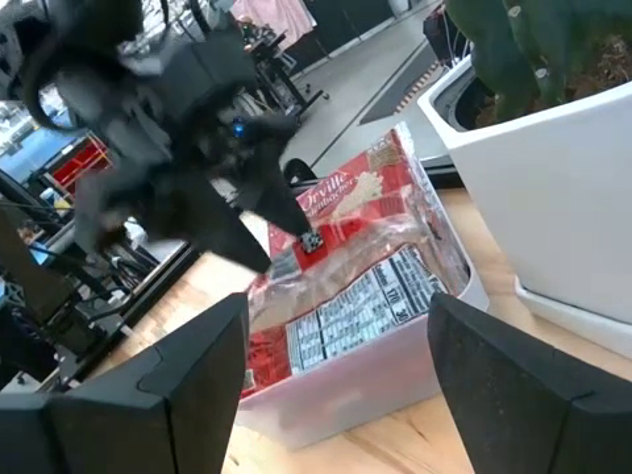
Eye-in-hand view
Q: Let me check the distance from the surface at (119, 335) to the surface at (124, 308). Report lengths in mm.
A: It's about 60 mm.
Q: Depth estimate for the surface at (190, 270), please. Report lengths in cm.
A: Estimated at 73.5 cm.
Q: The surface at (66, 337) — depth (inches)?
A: The depth is 26.0 in.
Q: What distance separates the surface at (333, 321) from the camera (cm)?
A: Estimated at 26.2 cm.
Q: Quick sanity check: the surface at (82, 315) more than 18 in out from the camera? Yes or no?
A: Yes
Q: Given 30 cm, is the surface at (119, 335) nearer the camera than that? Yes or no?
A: No
